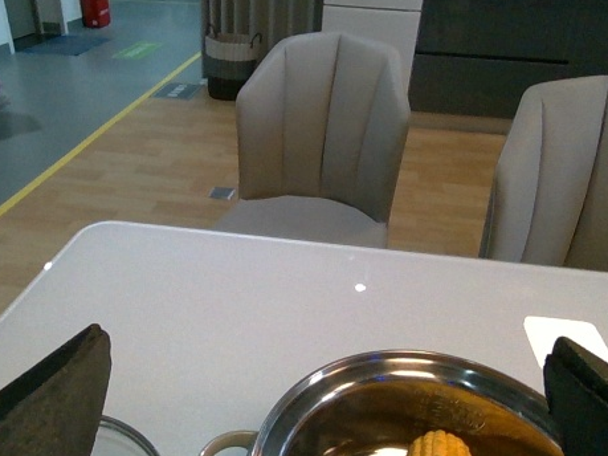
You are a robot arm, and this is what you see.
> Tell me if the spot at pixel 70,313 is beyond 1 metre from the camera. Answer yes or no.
No
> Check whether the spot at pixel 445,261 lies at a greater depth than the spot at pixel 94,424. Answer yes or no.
Yes
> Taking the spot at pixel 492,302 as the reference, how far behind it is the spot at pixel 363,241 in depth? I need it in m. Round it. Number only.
0.67
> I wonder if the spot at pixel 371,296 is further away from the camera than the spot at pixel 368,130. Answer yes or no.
No
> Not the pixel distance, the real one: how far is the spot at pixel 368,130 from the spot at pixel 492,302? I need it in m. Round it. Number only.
0.79
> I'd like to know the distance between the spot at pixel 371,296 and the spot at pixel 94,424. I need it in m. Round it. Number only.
0.64
